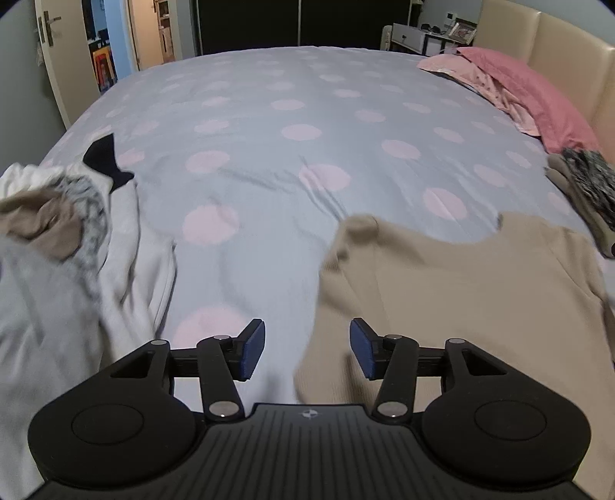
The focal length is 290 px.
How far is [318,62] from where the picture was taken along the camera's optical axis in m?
0.81

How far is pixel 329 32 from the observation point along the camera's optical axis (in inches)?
55.05

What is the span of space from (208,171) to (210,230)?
122 millimetres

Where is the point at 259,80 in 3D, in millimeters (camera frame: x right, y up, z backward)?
(-135, 485, -662)

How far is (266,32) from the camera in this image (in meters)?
1.34

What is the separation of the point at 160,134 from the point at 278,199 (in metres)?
0.33

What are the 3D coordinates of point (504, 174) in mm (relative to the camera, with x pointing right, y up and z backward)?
(364, 158, -431)

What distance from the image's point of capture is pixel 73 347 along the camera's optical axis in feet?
0.41

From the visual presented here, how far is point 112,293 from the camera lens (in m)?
0.20

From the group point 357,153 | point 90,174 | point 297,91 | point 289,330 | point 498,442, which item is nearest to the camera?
point 498,442

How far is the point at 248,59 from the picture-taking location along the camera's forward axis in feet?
2.71

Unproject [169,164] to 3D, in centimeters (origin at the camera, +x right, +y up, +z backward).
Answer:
(-22.0, 15.0, -39.7)

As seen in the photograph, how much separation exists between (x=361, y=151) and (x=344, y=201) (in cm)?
13.5

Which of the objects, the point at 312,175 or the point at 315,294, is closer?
the point at 315,294

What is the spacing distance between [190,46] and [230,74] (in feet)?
3.44

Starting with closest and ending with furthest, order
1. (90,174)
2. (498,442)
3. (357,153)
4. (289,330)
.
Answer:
(498,442)
(289,330)
(90,174)
(357,153)

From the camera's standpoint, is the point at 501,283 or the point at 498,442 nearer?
the point at 498,442

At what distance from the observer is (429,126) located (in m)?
0.52

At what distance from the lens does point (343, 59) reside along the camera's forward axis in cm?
86.6

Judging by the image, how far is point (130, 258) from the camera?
242 millimetres

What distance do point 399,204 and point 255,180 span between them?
7.47 inches

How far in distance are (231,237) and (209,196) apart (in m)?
0.08
